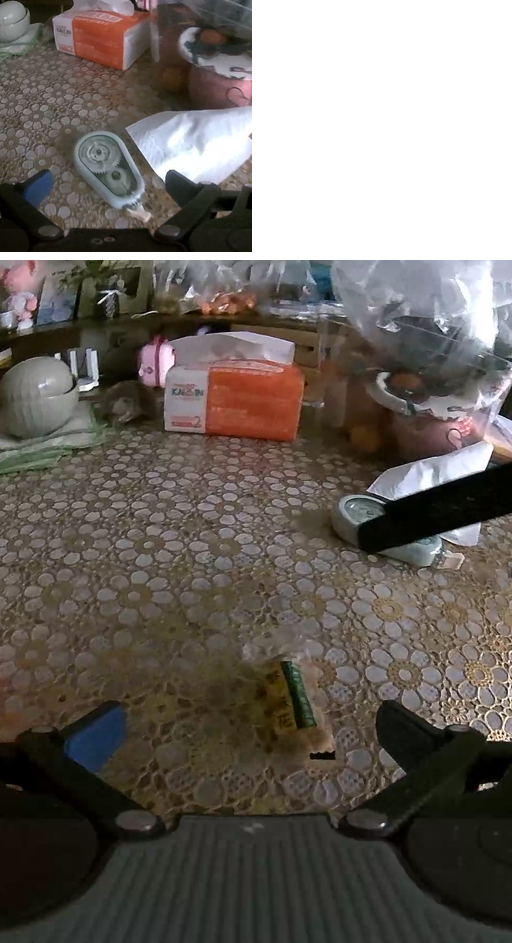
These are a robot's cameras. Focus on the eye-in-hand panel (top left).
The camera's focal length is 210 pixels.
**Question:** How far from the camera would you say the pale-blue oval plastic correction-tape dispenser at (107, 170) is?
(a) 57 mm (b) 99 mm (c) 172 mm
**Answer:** c

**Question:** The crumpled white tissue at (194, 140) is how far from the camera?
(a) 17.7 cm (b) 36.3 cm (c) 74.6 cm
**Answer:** a

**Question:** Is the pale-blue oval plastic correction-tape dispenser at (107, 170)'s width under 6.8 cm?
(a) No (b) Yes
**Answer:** b

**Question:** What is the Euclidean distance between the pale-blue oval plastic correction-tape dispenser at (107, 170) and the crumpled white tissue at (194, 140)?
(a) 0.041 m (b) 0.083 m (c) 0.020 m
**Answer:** b

